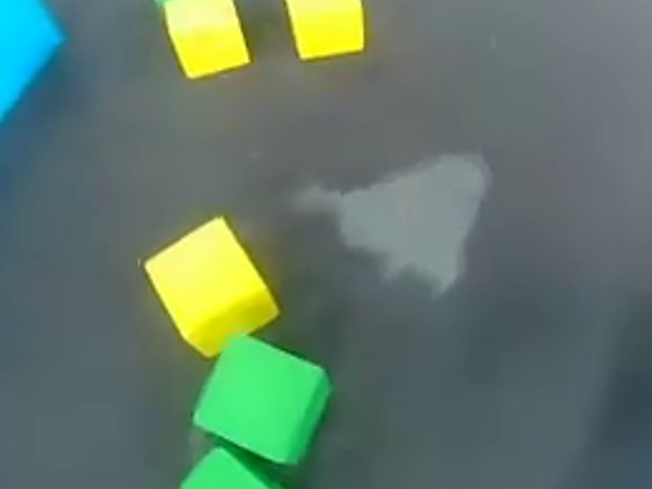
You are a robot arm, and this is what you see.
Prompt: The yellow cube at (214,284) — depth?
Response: 15.8cm

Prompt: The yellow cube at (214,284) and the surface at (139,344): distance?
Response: 4.8cm

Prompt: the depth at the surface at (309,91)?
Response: 22.6cm

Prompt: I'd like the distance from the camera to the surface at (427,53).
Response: 23.2cm

